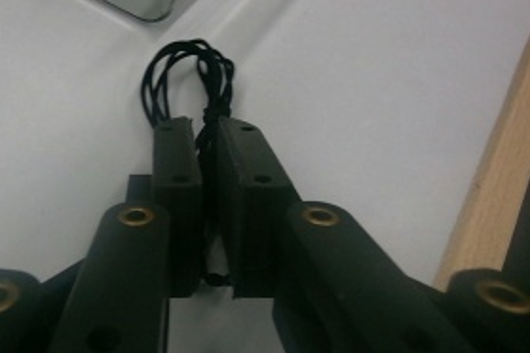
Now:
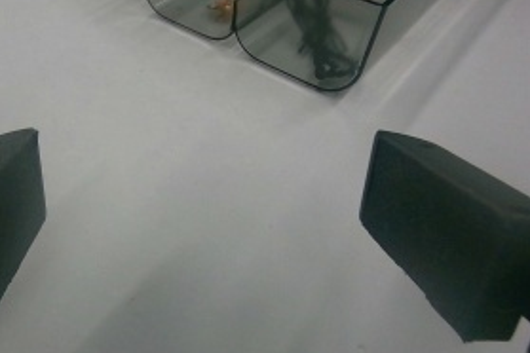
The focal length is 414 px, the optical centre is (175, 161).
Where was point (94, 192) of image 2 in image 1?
out of view
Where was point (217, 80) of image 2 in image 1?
[17, 13]
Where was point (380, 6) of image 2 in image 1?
out of view
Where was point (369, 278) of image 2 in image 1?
hidden
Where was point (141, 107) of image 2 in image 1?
out of view
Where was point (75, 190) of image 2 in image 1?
out of view
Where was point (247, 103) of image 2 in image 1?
[50, 43]
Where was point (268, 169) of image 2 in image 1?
[57, 133]
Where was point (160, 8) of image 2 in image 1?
out of view
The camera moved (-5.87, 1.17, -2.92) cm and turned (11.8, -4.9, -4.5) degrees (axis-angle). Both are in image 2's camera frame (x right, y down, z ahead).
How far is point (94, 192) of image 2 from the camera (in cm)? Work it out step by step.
Same point in image 1: out of view, so can't triangulate
Depth by eye ≈ 14.8 cm
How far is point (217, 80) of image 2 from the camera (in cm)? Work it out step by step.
Same point in image 1: (17, 13)
Lens distortion: small
With the camera's turn undone = (17, 13) rotated by (-11.8, 4.9, 4.5) degrees = (71, 97)
Shift in x = 71 - 217 = -146 px
Pixels from centre = 71 - 175 = -104 px
Depth = (focal length * move right - pixels from centre * move ahead) / shift = (414 * (-5.87) - (-104) * (-2.92)) / (-146) = (-2430.18 - 303.68) / (-146) = -2733.86 / (-146) = 18.7 cm
